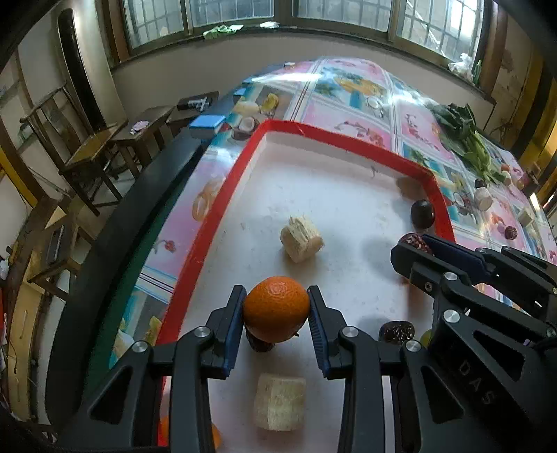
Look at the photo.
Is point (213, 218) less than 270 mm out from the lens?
Yes
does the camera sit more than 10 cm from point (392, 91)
Yes
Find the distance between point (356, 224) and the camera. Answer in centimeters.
17.0 cm
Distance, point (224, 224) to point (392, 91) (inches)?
15.3 in
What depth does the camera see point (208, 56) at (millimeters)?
873 mm
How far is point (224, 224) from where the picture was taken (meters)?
0.161 m
